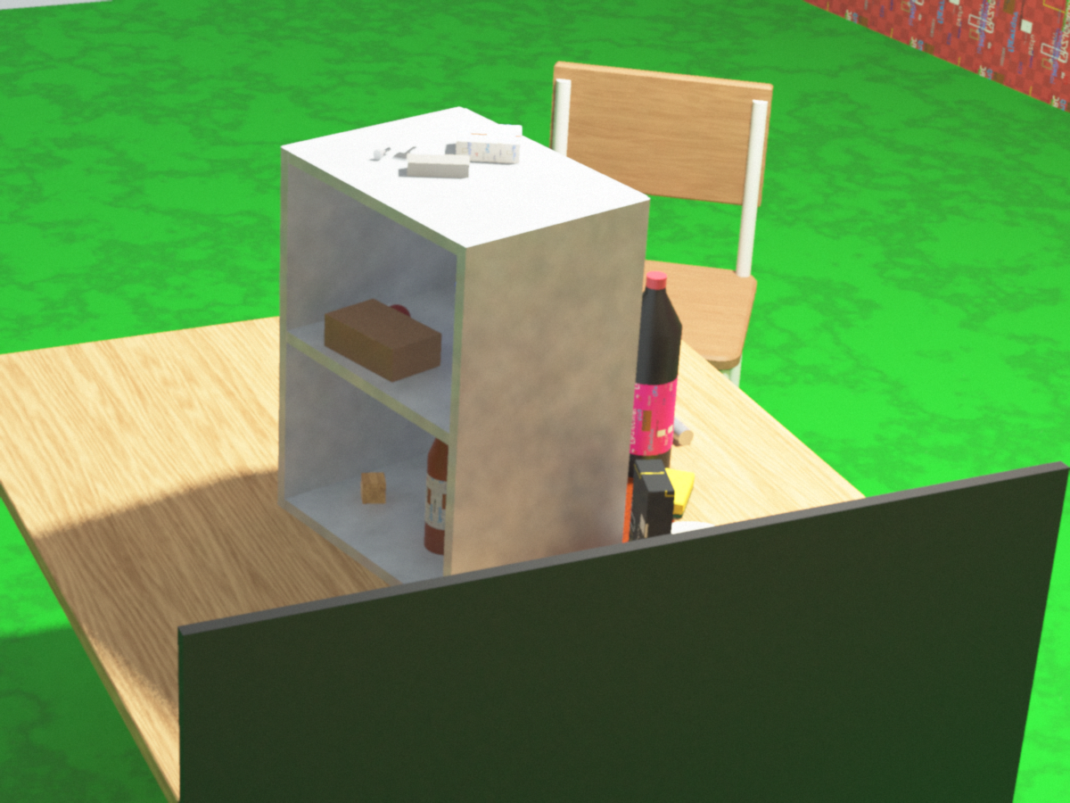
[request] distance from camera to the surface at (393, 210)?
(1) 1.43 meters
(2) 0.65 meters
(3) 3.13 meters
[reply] (3) 3.13 meters
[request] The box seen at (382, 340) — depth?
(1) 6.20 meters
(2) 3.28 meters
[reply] (2) 3.28 meters
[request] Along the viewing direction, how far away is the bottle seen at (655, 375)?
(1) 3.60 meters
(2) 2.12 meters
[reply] (1) 3.60 meters
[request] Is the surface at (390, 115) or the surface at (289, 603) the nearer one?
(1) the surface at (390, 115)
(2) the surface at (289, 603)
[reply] (2) the surface at (289, 603)
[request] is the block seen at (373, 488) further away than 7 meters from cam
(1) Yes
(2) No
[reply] (2) No
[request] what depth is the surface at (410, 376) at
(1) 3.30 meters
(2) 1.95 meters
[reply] (1) 3.30 meters
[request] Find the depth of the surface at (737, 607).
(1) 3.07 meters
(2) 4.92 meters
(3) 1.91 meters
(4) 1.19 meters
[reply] (1) 3.07 meters
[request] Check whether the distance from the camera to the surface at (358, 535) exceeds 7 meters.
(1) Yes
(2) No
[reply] (2) No
